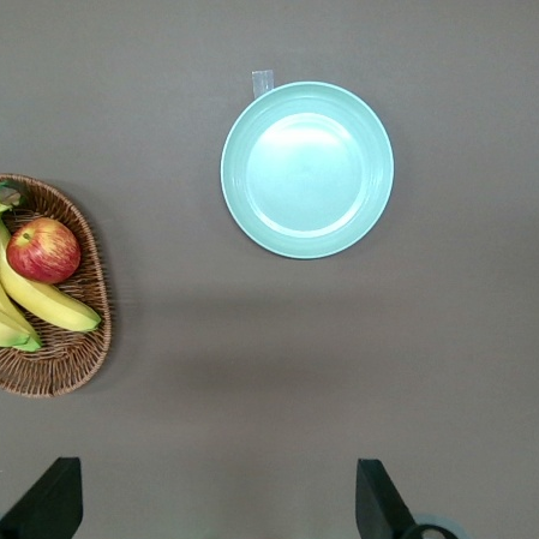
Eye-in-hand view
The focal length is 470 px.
With only a small cloth at hand, which would be harder to cover completely, the apple or the plate at pixel <306, 171>?
A) the plate
B) the apple
A
Would the apple be in the half of this photo touching the neighbouring image if the neighbour went on the right?
A) yes
B) no
B
If a camera held a short fixed distance away must tile images to capture a whole object, which of the apple or the plate at pixel <306, 171> would need fewer tiles?
A) the plate
B) the apple
B
